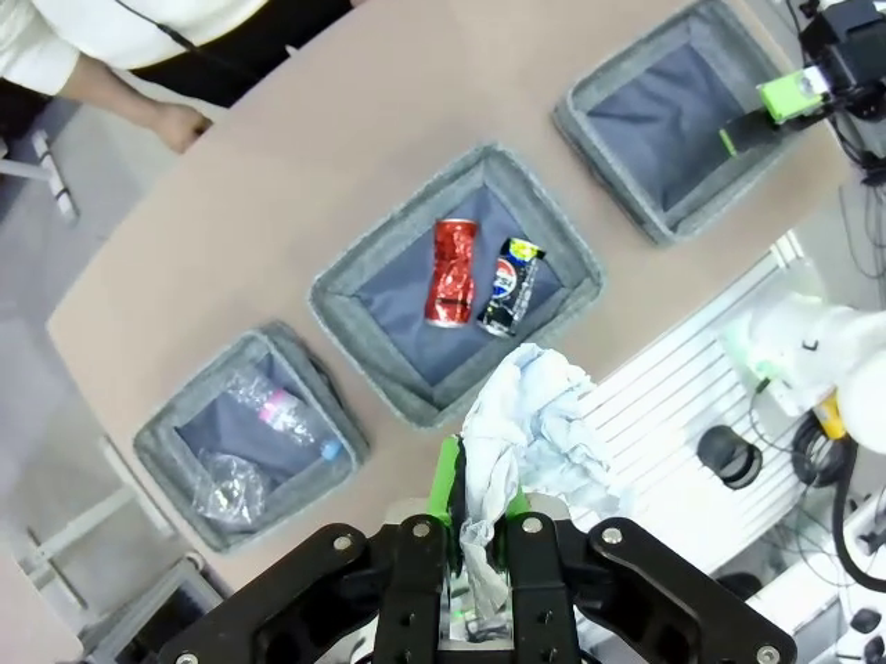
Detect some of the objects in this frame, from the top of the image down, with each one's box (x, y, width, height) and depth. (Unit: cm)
gray fabric bin: [554, 0, 238, 243]; 56.7 cm
gray fabric bin: [310, 145, 294, 282]; 62.0 cm
crushed red can: [425, 219, 53, 109]; 57.5 cm
black pepsi can: [478, 238, 67, 100]; 56.1 cm
gray fabric bin: [134, 322, 234, 230]; 66.0 cm
clear plastic bottle: [226, 368, 105, 77]; 59.5 cm
crumpled clear plastic: [192, 450, 77, 80]; 63.5 cm

